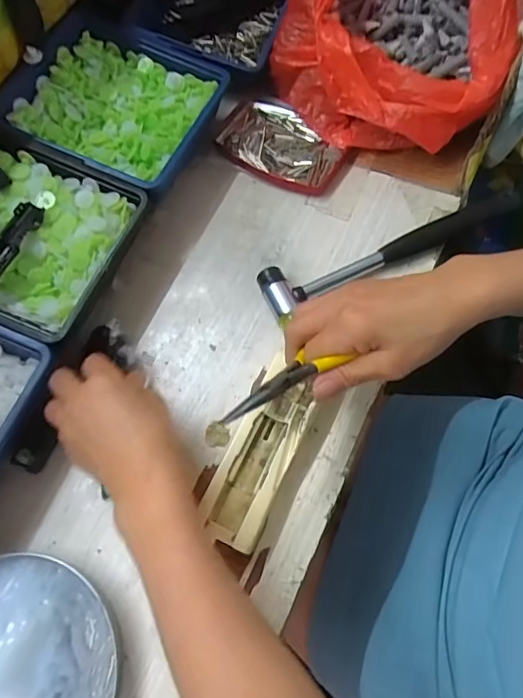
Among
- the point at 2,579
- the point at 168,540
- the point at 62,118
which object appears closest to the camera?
the point at 168,540

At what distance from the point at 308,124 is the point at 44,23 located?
0.800 ft

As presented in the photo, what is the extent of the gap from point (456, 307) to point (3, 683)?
1.172 ft

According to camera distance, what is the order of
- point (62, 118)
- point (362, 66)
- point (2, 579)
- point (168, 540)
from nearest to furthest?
1. point (168, 540)
2. point (2, 579)
3. point (362, 66)
4. point (62, 118)

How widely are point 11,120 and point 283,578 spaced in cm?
42.7

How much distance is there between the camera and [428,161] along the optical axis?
44.5cm

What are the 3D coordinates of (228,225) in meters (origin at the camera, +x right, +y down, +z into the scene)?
(-0.029, -0.115, 0.463)

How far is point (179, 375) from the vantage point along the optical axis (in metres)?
0.41

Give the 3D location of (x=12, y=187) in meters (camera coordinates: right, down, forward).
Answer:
(-0.202, -0.132, 0.418)

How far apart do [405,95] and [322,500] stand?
1.083 ft

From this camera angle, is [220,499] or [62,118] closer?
[220,499]

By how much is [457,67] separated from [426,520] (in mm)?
411

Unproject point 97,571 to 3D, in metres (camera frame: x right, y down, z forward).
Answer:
(-0.114, 0.155, 0.363)

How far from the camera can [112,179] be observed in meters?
0.42

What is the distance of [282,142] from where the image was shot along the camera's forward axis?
0.48 meters

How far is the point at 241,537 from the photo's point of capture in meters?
0.34

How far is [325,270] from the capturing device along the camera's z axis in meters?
0.43

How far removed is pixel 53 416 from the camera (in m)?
0.35

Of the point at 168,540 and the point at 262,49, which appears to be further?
the point at 262,49

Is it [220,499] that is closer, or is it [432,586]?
[220,499]

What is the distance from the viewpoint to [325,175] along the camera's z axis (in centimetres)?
46.1

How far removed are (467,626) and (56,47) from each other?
583 mm

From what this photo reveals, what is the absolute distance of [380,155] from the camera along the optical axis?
459mm
